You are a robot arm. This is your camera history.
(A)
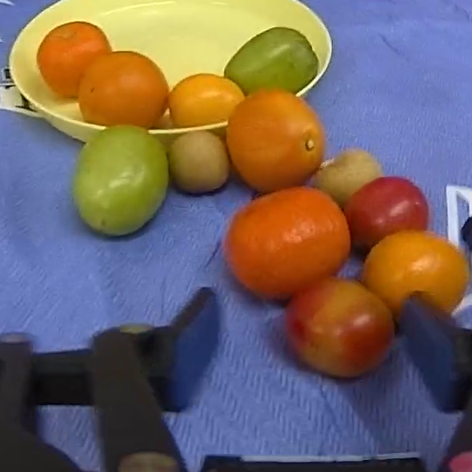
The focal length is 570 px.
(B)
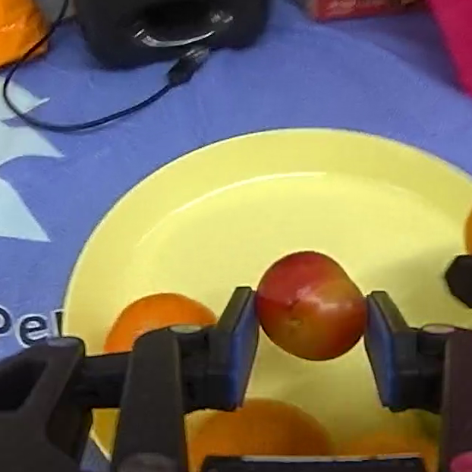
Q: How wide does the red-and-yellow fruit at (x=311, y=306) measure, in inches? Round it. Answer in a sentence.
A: The estimated width of the red-and-yellow fruit at (x=311, y=306) is 1 inch.
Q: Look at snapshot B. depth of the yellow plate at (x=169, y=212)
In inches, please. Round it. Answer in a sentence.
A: Looking through the camera, the yellow plate at (x=169, y=212) is about 9 inches away.
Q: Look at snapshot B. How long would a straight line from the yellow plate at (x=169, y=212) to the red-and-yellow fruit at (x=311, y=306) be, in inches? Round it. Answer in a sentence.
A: The actual distance between the yellow plate at (x=169, y=212) and the red-and-yellow fruit at (x=311, y=306) is close to 5 inches.
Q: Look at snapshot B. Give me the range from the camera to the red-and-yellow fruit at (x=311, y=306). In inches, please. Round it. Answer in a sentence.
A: Along the camera's viewing axis, the red-and-yellow fruit at (x=311, y=306) is 5 inches out.
